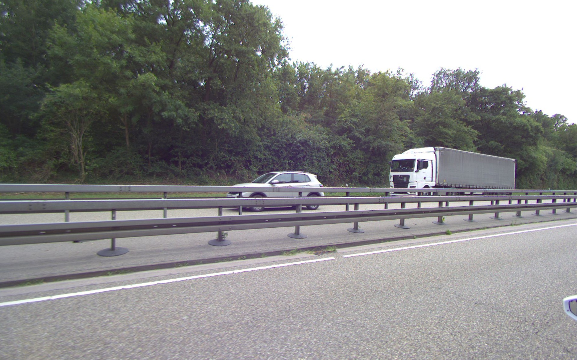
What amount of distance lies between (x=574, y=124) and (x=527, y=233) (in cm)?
8823

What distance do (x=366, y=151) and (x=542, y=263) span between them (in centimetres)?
2704

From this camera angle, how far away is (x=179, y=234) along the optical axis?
6.88 meters

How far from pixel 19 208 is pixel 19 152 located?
58.3 ft

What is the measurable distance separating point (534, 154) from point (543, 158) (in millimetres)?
12858

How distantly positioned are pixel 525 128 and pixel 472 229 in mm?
45621

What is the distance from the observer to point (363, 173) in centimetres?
3258

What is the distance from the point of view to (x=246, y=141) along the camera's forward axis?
2765 cm

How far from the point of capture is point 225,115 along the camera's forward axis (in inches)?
774

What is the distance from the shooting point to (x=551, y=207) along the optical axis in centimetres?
1729

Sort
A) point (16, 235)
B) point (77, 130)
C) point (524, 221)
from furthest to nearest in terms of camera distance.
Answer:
point (77, 130) > point (524, 221) > point (16, 235)

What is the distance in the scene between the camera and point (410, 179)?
23769 mm

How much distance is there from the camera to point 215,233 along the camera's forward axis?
6.50m

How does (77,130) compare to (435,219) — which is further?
(77,130)

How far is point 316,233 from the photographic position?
7620mm

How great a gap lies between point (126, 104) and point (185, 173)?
6.37 m

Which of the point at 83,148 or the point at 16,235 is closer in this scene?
the point at 16,235

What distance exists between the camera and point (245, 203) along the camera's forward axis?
22.2 feet

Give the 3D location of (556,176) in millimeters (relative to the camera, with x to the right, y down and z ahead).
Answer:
(56506, -1110, 62823)

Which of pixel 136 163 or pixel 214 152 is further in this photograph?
pixel 214 152

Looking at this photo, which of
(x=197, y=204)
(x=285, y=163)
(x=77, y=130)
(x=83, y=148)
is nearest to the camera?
(x=197, y=204)

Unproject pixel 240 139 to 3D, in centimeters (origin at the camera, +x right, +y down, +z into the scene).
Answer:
(-436, -358, 2565)

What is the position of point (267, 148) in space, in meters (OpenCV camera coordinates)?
(-2.21, -3.03, 27.65)
